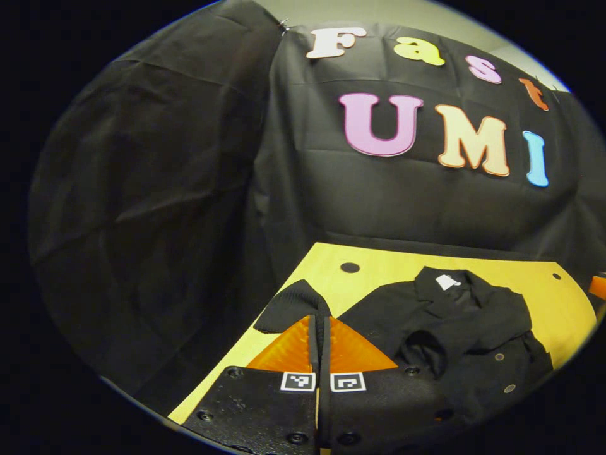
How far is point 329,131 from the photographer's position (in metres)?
0.675

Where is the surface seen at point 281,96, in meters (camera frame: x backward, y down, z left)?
(-0.681, -0.634, 0.108)

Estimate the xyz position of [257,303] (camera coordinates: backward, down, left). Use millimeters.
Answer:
(-806, 373, 204)

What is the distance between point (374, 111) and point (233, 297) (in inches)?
36.08

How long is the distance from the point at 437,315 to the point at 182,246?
56.3 centimetres

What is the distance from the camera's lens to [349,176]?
710 millimetres

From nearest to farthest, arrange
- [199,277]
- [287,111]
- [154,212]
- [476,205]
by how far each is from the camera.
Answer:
[154,212] → [199,277] → [476,205] → [287,111]

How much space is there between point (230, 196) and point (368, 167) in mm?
495

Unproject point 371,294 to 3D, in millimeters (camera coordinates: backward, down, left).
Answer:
(-359, 151, -134)

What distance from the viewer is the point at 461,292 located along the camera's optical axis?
31.5 centimetres

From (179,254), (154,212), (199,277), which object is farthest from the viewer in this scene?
(199,277)

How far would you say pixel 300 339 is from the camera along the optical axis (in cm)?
10.2

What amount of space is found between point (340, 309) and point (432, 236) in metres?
0.563

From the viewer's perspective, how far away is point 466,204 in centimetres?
57.3

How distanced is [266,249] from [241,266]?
0.191 meters

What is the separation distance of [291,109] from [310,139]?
0.187 meters

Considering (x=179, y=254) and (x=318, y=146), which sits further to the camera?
(x=318, y=146)

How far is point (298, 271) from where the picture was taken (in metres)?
0.471

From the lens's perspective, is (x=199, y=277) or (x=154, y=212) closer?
(x=154, y=212)

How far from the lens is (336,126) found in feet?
2.164

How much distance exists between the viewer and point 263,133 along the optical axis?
28.55 inches

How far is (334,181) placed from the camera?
737 millimetres
